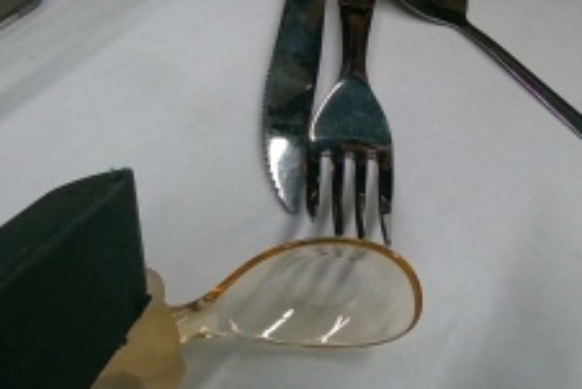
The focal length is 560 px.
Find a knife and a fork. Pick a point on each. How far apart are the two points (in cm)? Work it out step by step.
Knife: pixel (294, 57), depth ≈ 17.7 cm
Fork: pixel (348, 127), depth ≈ 16.3 cm
Difference across the image ≈ 2.9 cm
Depth difference = 17.7 − 16.3 = 1.4 cm
Straight-line distance = √(difference across the image² + depth difference²) = √(2.9² + 1.4²) = 3.2 cm
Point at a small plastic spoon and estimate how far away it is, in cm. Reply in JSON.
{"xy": [325, 292], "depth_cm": 13.1}
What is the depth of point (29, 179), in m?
0.145
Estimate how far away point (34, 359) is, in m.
0.061
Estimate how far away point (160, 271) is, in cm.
13.3
